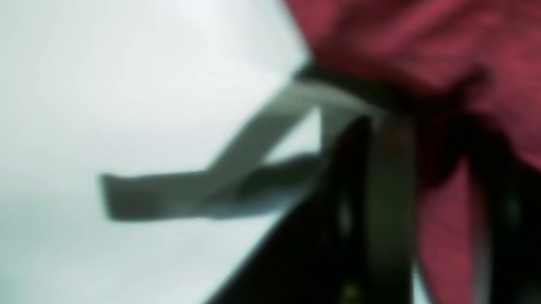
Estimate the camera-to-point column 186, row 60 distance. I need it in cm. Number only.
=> 12.6
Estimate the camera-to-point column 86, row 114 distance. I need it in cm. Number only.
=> 13.1
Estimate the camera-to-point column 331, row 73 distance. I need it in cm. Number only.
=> 11.4
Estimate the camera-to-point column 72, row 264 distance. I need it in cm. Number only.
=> 14.3
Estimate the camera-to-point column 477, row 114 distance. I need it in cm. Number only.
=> 11.1
